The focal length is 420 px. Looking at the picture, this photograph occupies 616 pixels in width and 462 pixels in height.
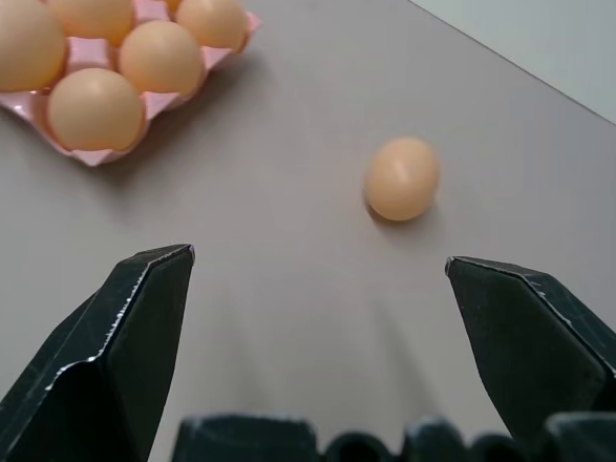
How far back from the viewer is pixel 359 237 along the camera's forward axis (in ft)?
0.706

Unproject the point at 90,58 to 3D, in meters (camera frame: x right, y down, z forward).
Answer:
(-0.105, -0.084, 0.196)

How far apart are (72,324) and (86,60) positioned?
0.592 ft

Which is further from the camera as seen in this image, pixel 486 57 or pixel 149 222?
pixel 486 57

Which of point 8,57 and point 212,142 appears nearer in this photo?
point 8,57

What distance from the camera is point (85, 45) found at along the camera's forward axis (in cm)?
19.8

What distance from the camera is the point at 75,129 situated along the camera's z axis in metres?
0.175

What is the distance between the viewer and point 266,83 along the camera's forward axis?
0.255 metres

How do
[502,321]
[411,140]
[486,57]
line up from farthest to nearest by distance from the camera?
[486,57], [411,140], [502,321]

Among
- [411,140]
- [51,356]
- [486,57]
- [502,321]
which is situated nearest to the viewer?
[51,356]

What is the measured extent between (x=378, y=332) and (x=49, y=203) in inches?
6.38

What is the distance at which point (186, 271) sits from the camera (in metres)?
0.097

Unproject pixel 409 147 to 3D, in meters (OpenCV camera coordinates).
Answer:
(0.053, -0.043, 0.219)

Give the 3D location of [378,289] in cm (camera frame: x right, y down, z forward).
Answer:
(3.3, 2.8, 20.0)

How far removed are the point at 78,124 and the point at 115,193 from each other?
0.119ft

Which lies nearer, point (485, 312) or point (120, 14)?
point (485, 312)

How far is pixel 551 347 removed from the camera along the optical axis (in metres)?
0.067

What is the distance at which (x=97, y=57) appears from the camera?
0.198 meters

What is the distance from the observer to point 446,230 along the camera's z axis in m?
0.230

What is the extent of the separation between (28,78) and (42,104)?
12mm

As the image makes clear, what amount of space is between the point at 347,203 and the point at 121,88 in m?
0.123

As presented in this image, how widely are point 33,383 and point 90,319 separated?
0.011m

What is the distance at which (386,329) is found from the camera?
187 millimetres
